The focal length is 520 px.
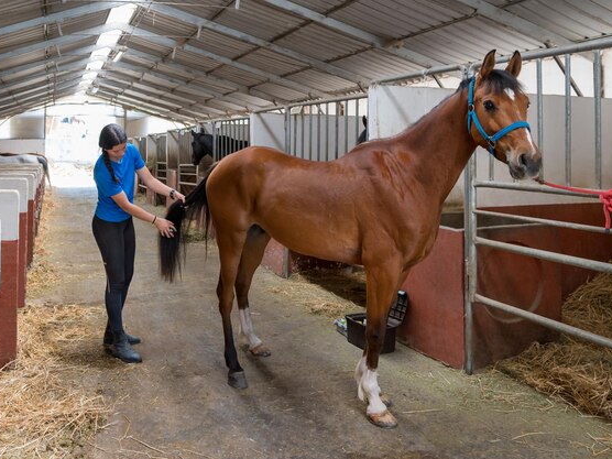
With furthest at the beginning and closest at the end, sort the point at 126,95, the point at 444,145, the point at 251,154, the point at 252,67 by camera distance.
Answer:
1. the point at 126,95
2. the point at 252,67
3. the point at 251,154
4. the point at 444,145

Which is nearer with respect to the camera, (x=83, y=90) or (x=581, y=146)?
(x=581, y=146)

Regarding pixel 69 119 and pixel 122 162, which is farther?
pixel 69 119

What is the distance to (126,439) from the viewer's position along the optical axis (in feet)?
6.97

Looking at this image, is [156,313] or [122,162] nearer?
[122,162]

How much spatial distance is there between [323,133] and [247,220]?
3234 millimetres

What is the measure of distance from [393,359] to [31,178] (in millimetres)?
3800

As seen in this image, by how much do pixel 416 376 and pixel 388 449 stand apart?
2.56 feet

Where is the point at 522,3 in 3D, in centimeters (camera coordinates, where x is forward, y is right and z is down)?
(605, 249, -259)

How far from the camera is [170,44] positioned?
11.5m

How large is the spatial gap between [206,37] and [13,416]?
383 inches

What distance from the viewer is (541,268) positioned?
3033 mm

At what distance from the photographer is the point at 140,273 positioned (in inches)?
206

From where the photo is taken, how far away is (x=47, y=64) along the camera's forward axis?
1327 cm

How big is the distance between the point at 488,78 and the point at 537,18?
5.03 metres

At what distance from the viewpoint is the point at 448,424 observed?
7.57 feet

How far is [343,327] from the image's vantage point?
11.3ft

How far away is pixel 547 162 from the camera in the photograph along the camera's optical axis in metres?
3.72

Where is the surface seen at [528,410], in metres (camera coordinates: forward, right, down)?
(2.43, 1.03, 0.83)

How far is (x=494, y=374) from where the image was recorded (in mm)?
2813

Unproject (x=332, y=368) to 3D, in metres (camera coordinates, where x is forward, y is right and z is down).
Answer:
(2.93, 0.15, 0.77)

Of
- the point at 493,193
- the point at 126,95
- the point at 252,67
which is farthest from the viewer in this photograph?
the point at 126,95

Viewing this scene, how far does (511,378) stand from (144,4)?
27.4 feet
